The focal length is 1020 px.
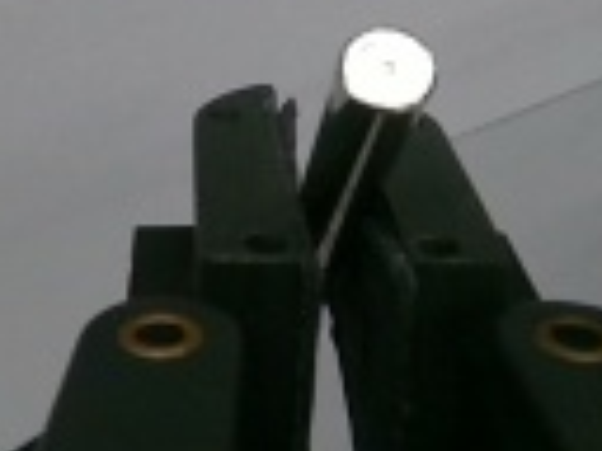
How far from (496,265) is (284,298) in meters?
0.017

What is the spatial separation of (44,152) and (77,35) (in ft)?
0.115

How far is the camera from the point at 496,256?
8.2 cm

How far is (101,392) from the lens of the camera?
6.7 cm

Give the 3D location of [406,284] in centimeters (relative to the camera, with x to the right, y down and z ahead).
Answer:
(0.8, 0.4, 8.2)

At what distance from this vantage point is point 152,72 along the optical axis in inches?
9.71

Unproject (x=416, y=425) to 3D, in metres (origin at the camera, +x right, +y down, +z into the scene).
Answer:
(0.009, 0.015, 0.083)

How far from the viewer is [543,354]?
7.4 centimetres

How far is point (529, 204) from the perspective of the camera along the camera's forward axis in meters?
0.236

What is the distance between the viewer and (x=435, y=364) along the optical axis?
82 millimetres

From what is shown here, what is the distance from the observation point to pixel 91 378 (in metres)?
0.069

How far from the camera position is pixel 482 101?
24.8 cm

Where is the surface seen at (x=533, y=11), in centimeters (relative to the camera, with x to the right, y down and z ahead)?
(5.9, -5.5, 26.2)

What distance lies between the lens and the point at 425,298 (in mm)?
81

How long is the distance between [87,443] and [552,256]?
0.592 ft
